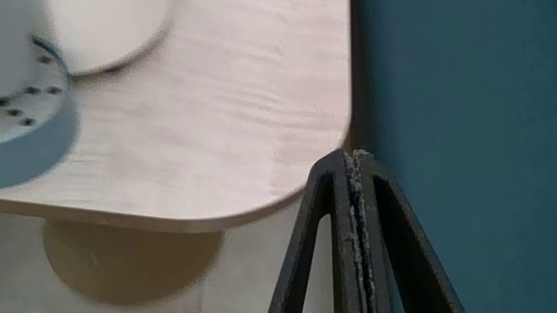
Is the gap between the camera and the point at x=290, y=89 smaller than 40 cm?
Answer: No
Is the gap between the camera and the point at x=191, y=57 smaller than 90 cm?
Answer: Yes
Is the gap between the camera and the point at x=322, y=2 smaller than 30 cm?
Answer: No
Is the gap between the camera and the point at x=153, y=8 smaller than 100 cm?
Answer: Yes
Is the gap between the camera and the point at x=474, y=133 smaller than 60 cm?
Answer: No
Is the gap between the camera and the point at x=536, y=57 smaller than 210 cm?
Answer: Yes
